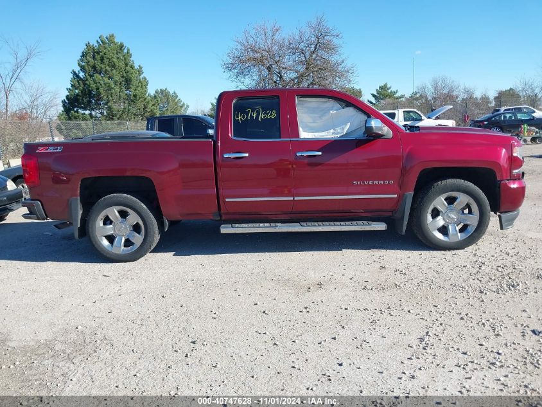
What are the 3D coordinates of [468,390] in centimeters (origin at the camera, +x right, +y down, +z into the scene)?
(122, 115, 257)

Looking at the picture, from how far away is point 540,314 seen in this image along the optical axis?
3.46 meters

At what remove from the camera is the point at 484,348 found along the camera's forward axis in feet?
9.86

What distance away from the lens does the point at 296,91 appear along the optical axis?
16.9ft

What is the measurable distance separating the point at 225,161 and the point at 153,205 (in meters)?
1.18

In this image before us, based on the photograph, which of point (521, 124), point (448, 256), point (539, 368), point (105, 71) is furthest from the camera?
point (105, 71)

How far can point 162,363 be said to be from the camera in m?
2.99

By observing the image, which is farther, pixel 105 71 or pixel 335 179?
pixel 105 71

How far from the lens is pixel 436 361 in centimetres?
288

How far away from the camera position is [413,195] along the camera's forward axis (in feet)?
16.8

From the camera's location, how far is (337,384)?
8.79ft

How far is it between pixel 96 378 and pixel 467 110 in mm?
37308

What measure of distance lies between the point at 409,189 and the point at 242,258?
2187mm

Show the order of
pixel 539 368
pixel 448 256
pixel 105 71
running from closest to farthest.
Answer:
pixel 539 368 → pixel 448 256 → pixel 105 71

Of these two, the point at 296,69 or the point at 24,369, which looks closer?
the point at 24,369

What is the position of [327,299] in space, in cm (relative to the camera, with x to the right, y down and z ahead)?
(53, 90, 391)

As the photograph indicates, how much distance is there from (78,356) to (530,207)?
7282 mm

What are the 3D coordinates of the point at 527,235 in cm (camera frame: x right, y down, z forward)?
(345, 43, 560)

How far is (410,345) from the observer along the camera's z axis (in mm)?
3091

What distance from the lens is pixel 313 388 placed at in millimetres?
2646

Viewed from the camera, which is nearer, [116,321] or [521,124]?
[116,321]

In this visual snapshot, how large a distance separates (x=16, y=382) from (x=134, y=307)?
3.96 feet

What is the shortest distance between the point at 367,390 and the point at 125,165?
365 centimetres
